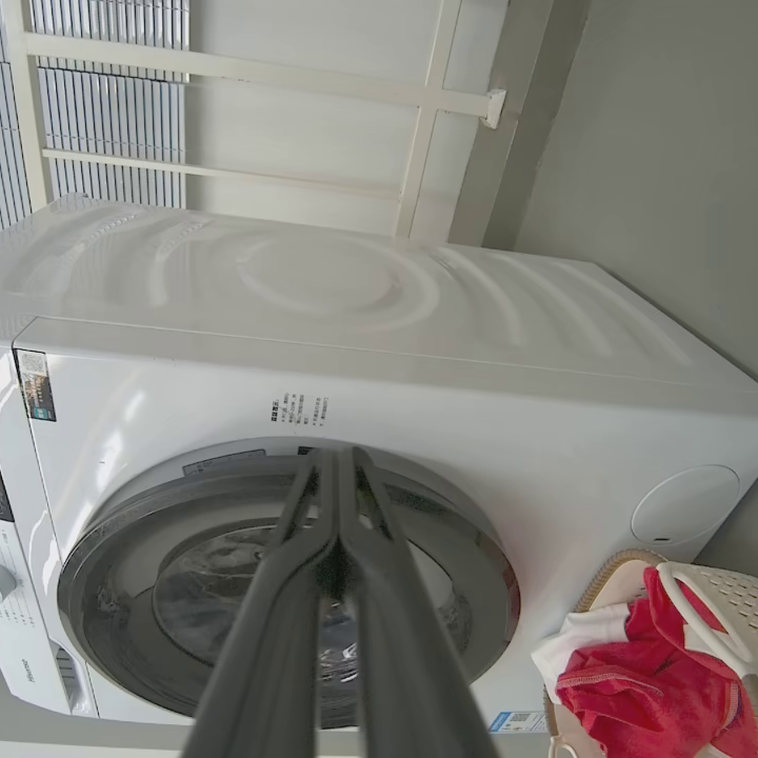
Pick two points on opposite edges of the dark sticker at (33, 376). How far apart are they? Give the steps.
Real span ≈ 6.1 cm
Edges: (28, 349), (41, 420)
Apparent span = √((41 - 28)² + (420 - 349)²) = 72 px
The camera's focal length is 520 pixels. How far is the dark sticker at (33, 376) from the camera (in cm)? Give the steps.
Depth = focal length · real span / apparent span = 520 · 6.1 / 72 = 44.1 cm
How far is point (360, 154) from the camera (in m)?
1.191
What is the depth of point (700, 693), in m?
0.436
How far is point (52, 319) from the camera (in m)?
0.428
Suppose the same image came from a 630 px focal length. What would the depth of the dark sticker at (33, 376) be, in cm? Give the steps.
Depth = focal length · real span / apparent span = 630 · 6.1 / 72 = 53.4 cm
